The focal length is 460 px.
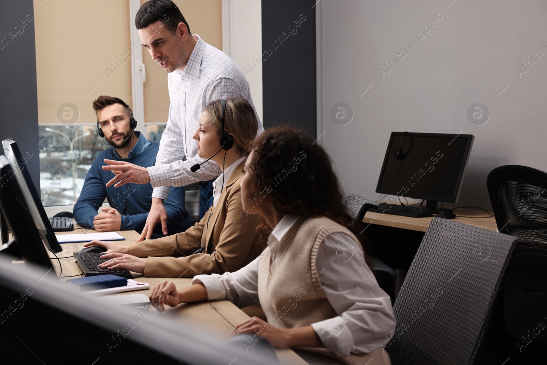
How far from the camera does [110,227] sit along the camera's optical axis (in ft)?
7.45

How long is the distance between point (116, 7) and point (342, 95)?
6.21 ft

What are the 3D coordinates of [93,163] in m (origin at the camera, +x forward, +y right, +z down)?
(2.75, -1.09, -0.11)

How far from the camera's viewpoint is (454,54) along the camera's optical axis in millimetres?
2748

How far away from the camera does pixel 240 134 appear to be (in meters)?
1.68

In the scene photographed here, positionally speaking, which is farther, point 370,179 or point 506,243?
point 370,179

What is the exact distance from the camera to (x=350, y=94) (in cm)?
353

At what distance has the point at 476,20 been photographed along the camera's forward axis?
103 inches

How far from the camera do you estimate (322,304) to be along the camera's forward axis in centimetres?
101

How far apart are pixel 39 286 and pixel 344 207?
982mm

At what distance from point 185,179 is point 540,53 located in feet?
6.18

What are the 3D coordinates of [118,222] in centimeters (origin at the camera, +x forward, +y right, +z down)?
(229, -78, 20)

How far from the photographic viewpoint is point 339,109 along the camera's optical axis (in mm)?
3684

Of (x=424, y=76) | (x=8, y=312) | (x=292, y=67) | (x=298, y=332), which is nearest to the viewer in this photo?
(x=8, y=312)

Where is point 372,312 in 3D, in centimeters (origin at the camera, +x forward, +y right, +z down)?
(93, 20, 26)

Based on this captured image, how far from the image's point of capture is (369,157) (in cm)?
338

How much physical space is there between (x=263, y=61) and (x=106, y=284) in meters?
2.72

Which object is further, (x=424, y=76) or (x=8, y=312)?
(x=424, y=76)

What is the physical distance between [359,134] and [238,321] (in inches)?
103

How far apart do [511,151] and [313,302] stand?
193 cm

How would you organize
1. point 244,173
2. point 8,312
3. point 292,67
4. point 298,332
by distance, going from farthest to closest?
point 292,67
point 244,173
point 298,332
point 8,312

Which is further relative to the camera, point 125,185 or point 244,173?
point 125,185

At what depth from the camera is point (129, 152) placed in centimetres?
275
